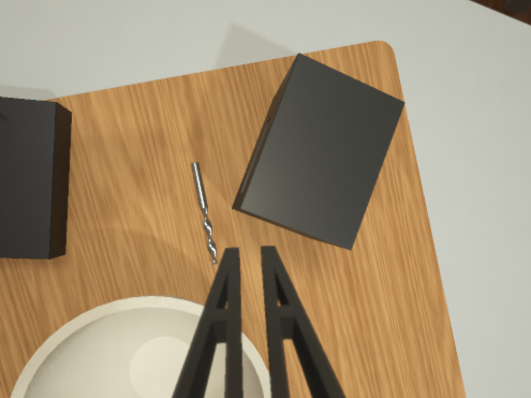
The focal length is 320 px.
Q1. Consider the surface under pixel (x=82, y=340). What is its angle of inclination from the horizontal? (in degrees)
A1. 62

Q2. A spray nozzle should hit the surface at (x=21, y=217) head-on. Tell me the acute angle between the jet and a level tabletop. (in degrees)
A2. 90

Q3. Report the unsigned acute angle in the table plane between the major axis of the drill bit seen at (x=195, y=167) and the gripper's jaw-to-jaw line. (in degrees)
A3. 82

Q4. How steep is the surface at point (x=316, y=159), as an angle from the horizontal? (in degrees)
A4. 0

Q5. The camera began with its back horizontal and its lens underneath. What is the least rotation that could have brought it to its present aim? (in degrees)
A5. 10

